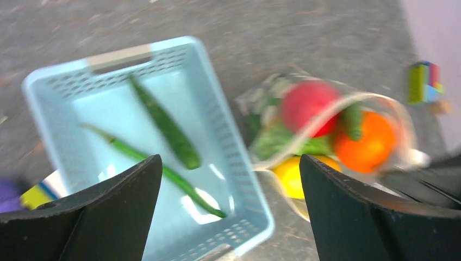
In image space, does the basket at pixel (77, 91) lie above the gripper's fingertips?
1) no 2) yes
2
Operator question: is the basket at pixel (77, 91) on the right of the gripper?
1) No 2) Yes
1
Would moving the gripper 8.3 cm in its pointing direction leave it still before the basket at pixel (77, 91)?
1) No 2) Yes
2
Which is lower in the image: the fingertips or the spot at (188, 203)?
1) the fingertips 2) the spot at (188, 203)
2
